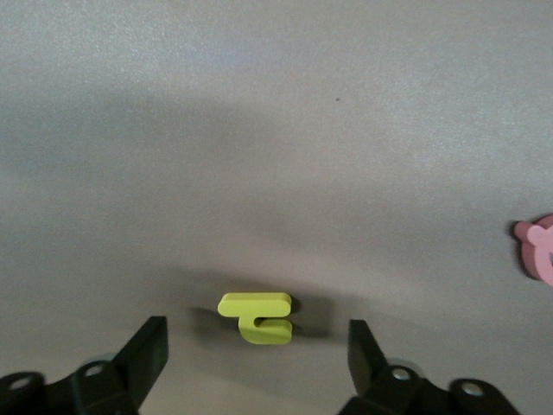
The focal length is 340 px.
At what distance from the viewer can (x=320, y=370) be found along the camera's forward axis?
6.65 inches

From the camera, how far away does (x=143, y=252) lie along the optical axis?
0.517 ft

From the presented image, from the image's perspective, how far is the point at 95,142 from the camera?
14.6 cm

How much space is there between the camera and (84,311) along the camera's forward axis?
0.546ft

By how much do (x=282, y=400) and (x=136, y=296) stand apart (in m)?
0.092

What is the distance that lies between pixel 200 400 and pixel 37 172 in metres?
0.139

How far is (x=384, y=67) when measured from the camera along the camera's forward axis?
13.4cm

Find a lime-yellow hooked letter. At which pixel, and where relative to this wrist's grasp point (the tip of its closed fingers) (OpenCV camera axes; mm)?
(257, 317), offset (0, -12, -7)

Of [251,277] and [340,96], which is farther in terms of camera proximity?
[251,277]

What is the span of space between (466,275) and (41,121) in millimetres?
202

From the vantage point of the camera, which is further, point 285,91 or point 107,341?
point 107,341

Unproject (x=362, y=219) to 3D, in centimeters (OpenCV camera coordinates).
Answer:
(3.7, 0.4, 14.9)

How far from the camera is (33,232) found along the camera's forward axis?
6.19 inches

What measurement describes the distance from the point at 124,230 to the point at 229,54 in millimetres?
91

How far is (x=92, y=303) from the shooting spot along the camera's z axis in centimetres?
16.5

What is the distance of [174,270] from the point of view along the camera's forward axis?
0.159 m

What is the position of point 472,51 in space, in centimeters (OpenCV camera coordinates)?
(7.6, -6.3, 13.1)
